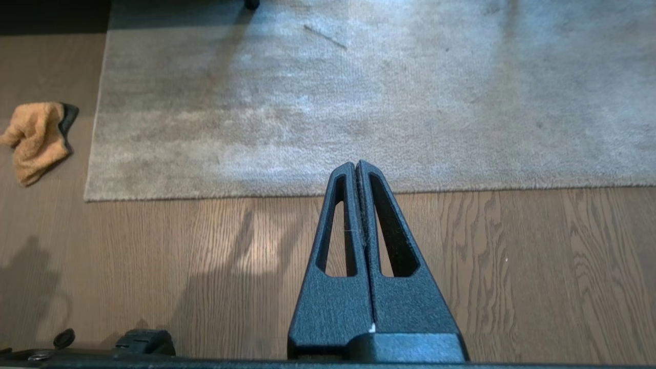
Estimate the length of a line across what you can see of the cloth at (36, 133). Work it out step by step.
True span ≈ 17.8 cm
Opposite edges: (27, 185), (42, 102)
Span in the image = √((42 - 27)² + (185 - 102)²) = 84 px
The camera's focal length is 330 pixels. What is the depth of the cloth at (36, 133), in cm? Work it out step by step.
Distance = focal length × true span / span in the image = 330 × 17.8 / 84 = 69.9 cm
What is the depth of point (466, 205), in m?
0.66
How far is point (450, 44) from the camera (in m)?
0.73
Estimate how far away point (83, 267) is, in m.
0.66
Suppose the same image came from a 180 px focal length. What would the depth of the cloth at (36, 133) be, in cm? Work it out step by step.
Distance = focal length × true span / span in the image = 180 × 17.8 / 84 = 38.1 cm
